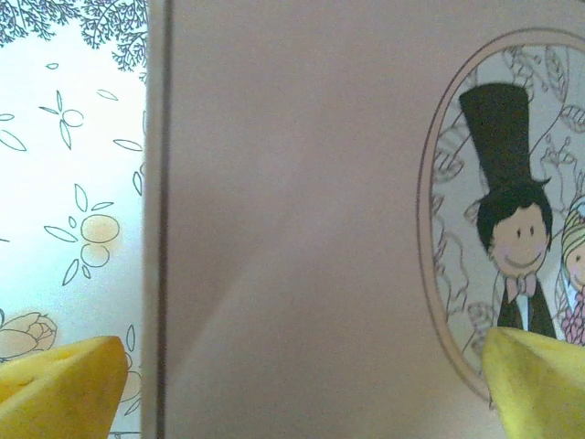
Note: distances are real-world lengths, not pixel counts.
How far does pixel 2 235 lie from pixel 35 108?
0.046 meters

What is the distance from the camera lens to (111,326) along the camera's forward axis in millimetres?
134

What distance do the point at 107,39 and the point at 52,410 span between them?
0.421ft

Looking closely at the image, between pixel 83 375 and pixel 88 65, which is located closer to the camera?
pixel 83 375

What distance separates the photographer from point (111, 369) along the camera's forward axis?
8.8cm

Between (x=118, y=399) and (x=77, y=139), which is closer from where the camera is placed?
(x=118, y=399)

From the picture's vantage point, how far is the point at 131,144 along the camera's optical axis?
0.454ft

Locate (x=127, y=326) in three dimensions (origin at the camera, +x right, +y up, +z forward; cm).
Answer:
(-6.5, -4.1, 13.6)

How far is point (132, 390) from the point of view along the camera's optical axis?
0.446ft

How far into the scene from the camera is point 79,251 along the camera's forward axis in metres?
0.131

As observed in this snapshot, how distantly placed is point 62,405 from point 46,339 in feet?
0.224

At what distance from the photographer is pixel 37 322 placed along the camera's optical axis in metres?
0.125

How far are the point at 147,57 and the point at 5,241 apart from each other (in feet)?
0.280

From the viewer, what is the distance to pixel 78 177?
0.131 m

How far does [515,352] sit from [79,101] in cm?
16.0

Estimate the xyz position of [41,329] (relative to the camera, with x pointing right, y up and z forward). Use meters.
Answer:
(-0.090, -0.039, 0.125)

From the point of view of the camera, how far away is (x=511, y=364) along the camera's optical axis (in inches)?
3.35

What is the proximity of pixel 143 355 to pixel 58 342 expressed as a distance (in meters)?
0.030

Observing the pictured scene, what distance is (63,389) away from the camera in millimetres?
72

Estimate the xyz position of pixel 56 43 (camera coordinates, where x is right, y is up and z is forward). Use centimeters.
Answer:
(-8.8, 6.5, 12.9)
